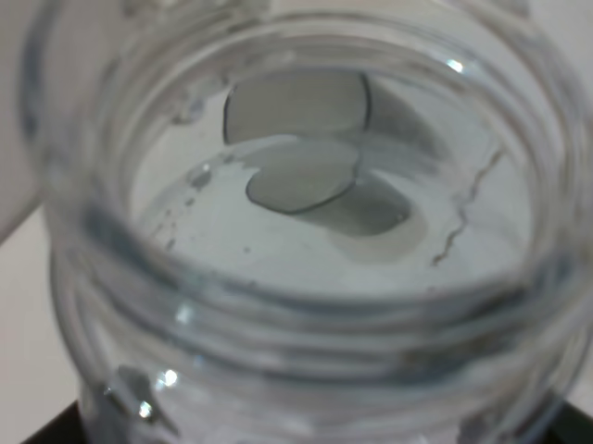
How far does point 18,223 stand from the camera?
0.38m

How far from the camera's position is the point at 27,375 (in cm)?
34.1

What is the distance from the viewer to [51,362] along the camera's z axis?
1.102ft

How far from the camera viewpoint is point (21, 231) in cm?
37.2

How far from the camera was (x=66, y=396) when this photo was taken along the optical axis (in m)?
0.33

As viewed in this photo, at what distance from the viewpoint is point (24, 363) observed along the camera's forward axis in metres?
0.34

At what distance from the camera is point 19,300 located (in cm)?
35.9

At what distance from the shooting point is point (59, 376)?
0.33 metres
